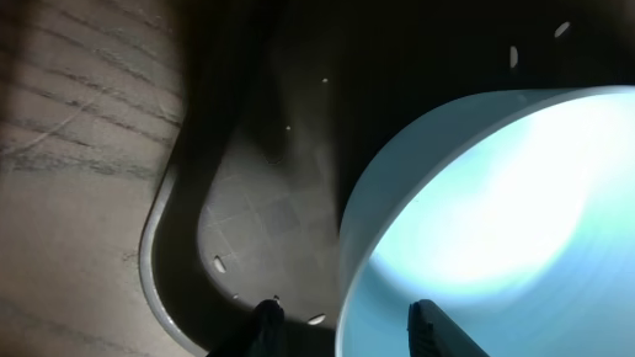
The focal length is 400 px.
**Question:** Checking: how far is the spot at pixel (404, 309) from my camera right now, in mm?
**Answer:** 149 mm.

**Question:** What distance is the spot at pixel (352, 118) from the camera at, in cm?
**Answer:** 12.2 cm.

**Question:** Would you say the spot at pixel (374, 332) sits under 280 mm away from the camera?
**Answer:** Yes.

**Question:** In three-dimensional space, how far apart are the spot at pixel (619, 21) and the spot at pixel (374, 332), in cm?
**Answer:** 13.2 cm.

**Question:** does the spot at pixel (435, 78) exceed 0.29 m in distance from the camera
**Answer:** No.

